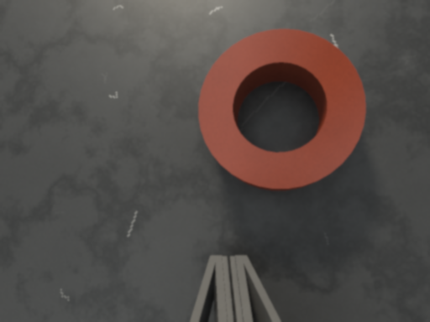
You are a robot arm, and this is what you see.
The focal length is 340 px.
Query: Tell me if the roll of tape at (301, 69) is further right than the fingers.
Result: yes
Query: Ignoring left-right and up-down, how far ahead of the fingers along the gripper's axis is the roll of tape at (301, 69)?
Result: 33 mm
